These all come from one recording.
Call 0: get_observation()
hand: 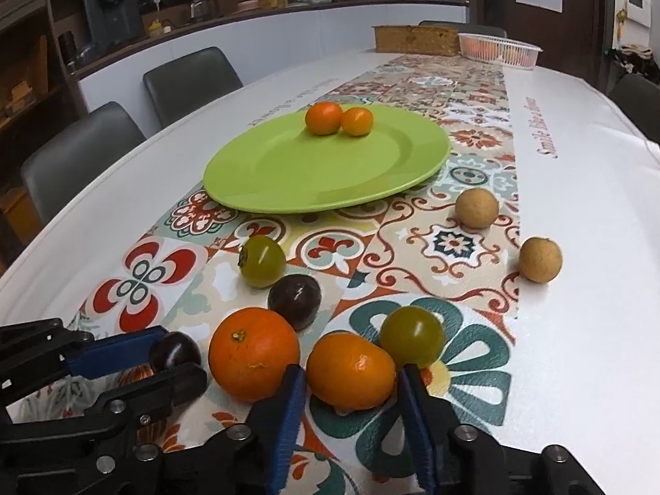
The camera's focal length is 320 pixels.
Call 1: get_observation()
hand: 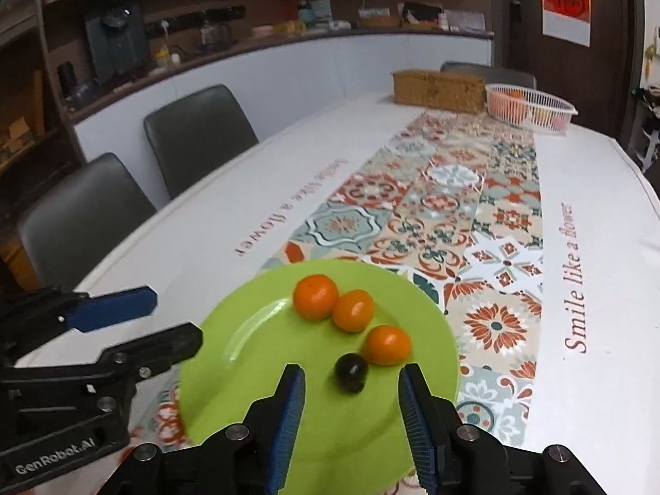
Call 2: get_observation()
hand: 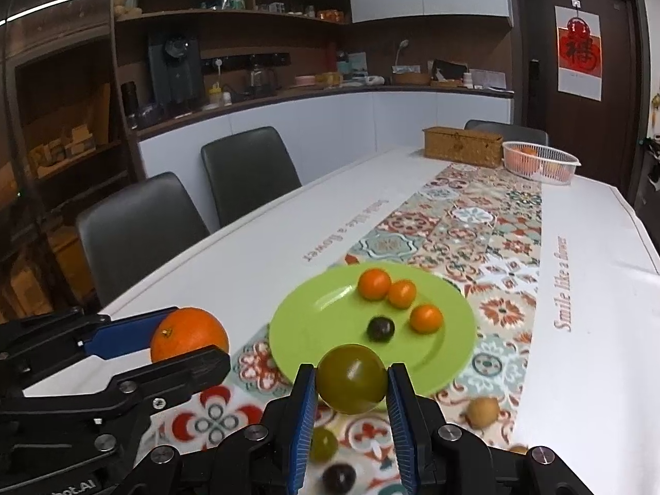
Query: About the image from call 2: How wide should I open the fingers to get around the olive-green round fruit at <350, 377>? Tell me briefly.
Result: About 25 mm across.
